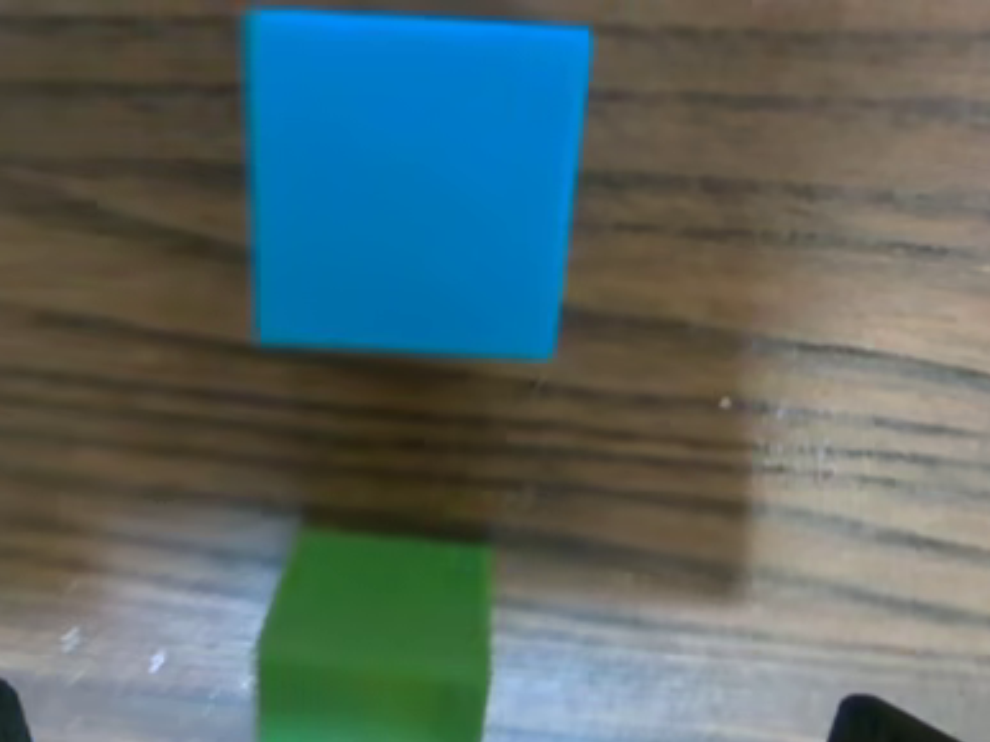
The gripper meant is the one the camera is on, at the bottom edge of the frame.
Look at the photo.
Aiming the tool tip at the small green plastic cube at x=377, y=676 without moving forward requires 5 mm left and 11 mm up.
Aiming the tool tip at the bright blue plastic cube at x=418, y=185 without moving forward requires 1 mm left and 62 mm up.
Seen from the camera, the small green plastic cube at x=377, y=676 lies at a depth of 91 mm.
